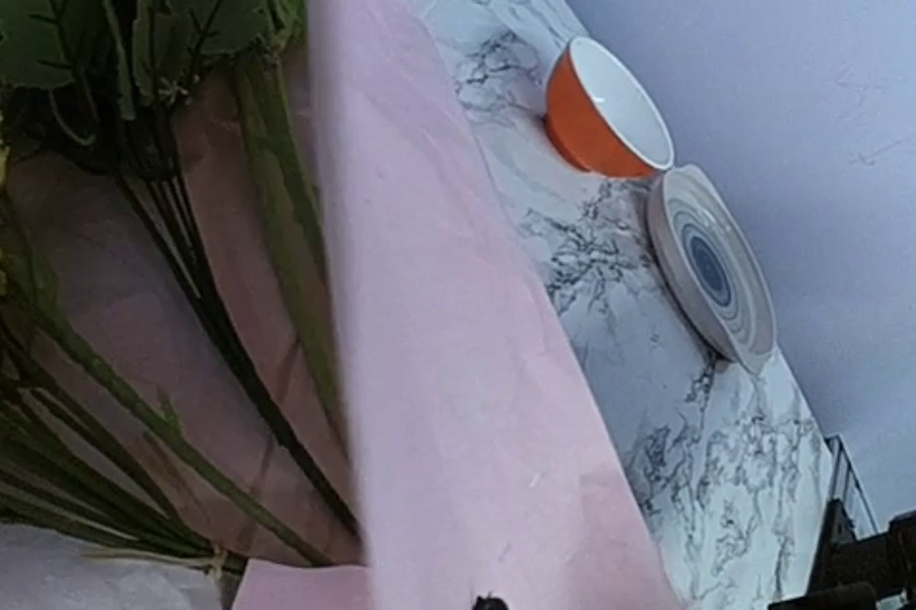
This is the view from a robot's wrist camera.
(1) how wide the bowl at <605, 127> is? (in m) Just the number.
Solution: 0.098
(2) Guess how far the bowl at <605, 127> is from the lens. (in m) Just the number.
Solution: 0.408
